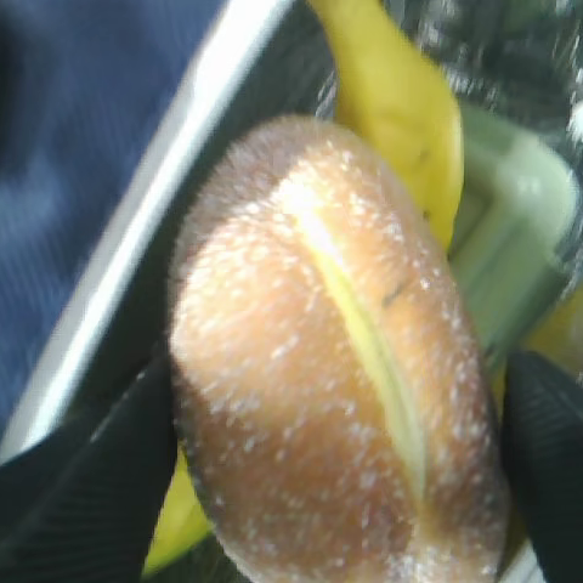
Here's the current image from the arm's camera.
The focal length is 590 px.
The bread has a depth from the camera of 4 inches.
